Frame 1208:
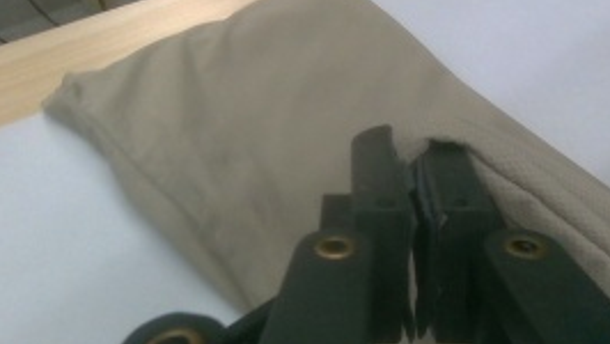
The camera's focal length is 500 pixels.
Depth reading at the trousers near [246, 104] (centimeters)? 26.8 cm
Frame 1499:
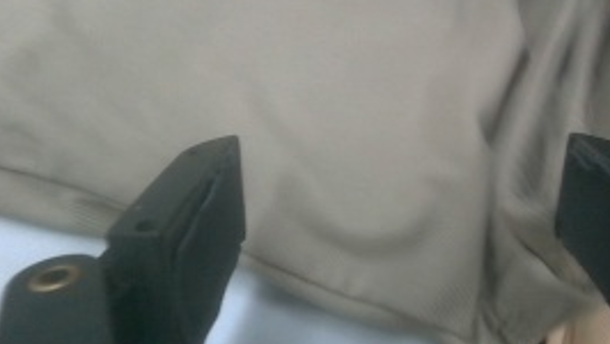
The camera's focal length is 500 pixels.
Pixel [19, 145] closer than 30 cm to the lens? yes
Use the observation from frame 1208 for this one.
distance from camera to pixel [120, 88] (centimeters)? 27.1 cm
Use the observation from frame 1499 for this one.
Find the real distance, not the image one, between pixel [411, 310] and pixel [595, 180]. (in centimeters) 6.9 cm
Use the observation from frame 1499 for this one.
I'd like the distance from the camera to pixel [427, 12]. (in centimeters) 18.2 cm
